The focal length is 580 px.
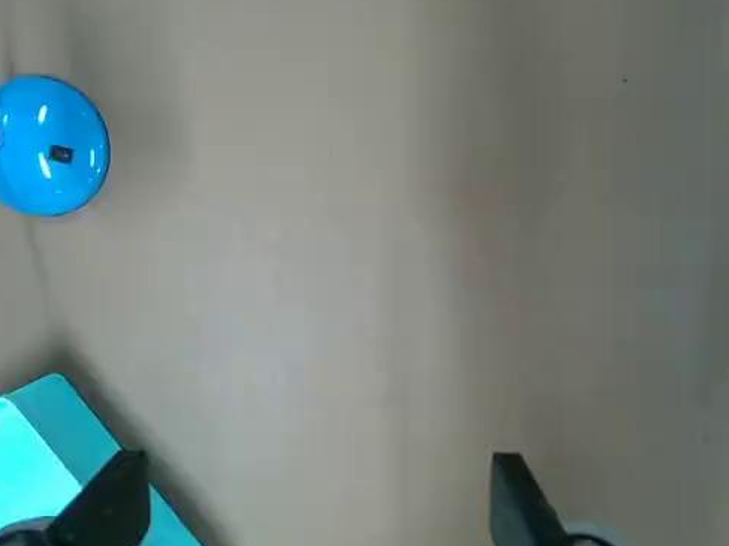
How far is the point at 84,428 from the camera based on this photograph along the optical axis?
1.994ft

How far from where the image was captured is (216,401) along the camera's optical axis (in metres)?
0.639

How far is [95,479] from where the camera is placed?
12.2 centimetres

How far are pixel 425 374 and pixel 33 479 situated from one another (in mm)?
460

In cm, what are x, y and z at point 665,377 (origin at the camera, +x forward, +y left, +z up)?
(62.9, -32.4, -11.3)

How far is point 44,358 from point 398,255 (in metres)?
0.408

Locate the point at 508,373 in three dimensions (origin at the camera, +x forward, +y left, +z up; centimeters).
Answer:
(63.0, -15.5, -10.8)

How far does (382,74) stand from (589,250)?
0.917 ft

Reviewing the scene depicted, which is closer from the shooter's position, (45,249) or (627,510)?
(45,249)

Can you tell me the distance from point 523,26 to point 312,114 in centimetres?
22.6

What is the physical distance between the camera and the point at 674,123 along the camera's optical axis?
58.5 cm

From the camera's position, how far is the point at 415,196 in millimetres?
600

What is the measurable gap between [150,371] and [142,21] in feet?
1.203

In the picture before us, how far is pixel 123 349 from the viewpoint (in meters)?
0.631

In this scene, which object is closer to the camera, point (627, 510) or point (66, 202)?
point (66, 202)

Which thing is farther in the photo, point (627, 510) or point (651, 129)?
point (627, 510)

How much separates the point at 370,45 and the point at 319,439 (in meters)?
0.421

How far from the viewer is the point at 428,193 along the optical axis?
600 millimetres

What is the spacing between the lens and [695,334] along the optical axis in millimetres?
620

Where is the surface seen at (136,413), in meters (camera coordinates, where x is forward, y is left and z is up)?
(0.643, 0.255, -0.157)

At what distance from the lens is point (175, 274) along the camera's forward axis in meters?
0.617
